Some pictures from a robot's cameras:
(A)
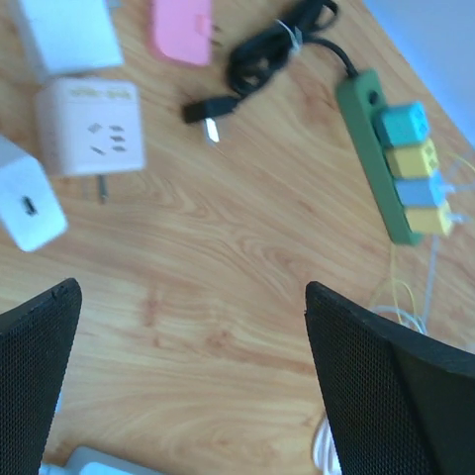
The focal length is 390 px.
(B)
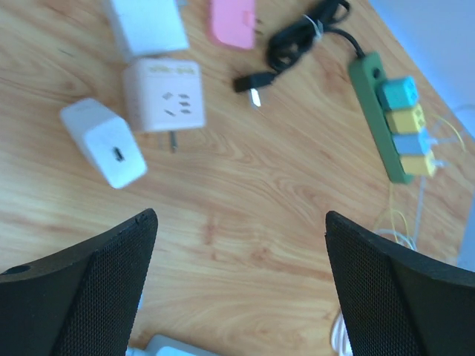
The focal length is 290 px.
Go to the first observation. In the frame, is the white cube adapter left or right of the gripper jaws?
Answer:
Left.
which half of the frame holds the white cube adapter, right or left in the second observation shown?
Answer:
Left.
